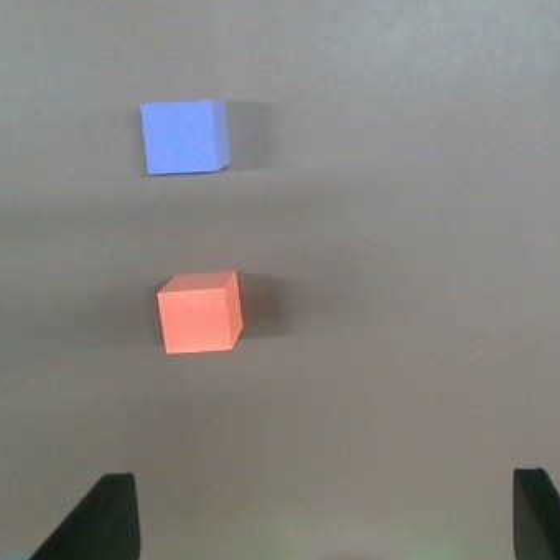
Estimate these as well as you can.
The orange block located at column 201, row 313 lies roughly 449mm from the fingertips.
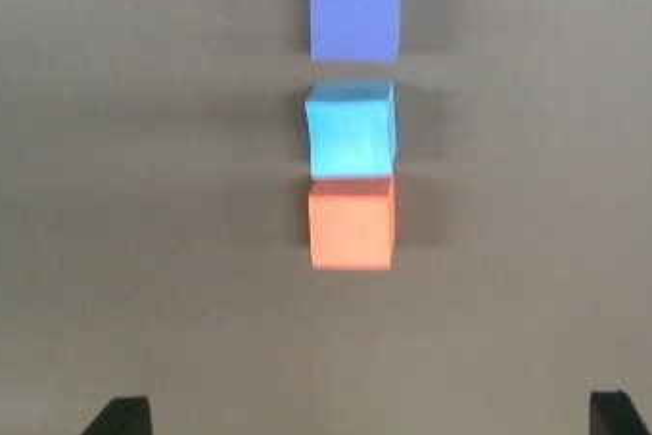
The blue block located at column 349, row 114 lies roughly 405mm from the fingertips.
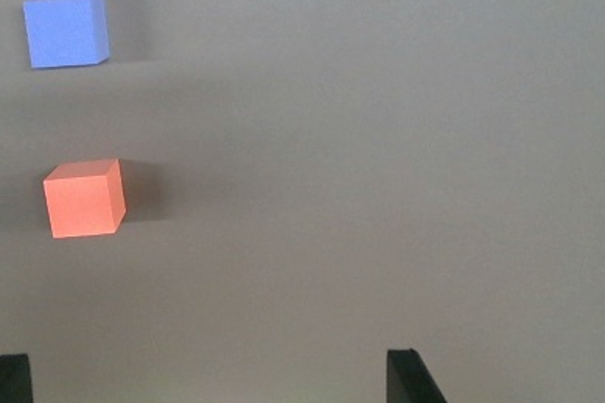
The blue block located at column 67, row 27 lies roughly 444mm from the fingertips.
